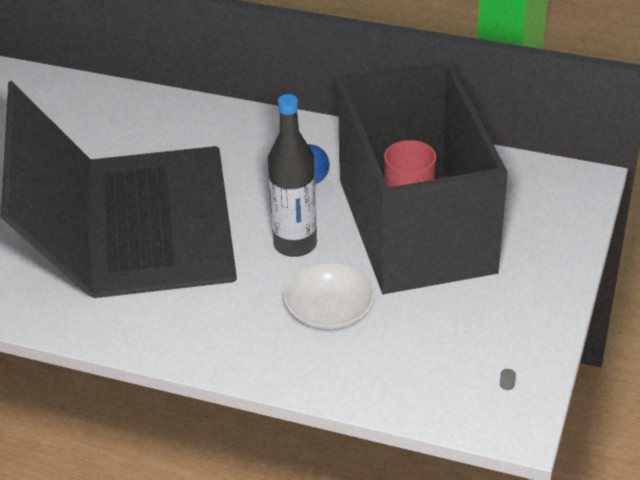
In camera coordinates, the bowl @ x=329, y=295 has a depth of 220cm.
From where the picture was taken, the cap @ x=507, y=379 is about 203cm away.
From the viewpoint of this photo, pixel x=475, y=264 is 221cm away.
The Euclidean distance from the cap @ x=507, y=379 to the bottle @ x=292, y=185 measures 46cm.
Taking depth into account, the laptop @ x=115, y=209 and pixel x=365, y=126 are 46cm apart.
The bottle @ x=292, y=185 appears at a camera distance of 217cm.
